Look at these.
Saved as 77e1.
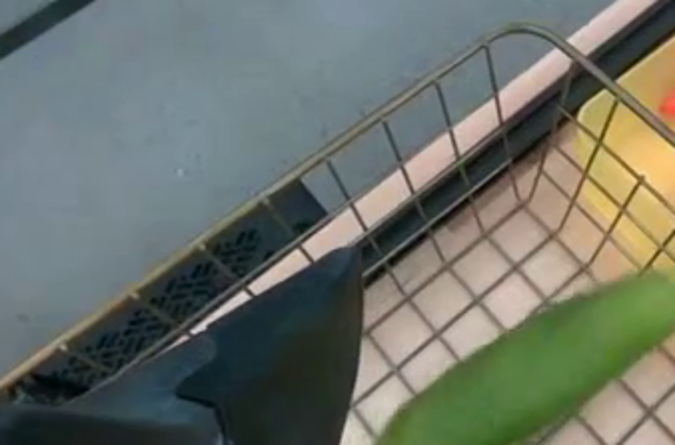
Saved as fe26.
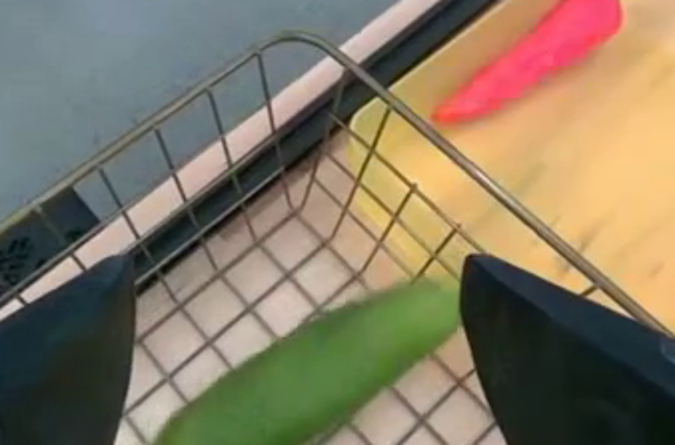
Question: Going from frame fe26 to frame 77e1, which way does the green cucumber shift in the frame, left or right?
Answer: Right

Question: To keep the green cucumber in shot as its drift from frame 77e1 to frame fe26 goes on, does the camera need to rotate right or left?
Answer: Left

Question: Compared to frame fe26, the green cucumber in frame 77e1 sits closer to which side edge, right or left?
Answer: Right

